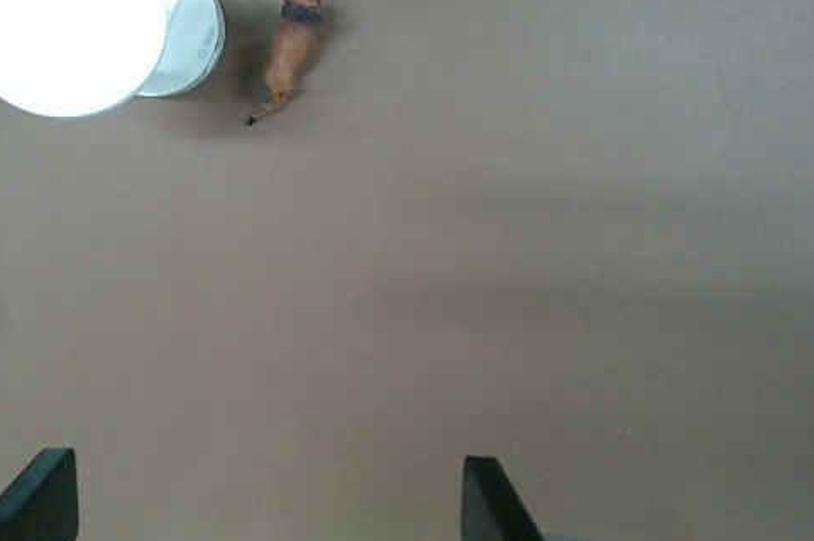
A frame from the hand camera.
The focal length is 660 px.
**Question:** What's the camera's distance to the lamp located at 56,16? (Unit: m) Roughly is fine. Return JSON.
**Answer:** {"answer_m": 0.36}

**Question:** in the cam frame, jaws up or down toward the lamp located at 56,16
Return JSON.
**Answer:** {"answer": "up"}

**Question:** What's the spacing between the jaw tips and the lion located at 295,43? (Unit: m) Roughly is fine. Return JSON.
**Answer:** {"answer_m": 0.43}

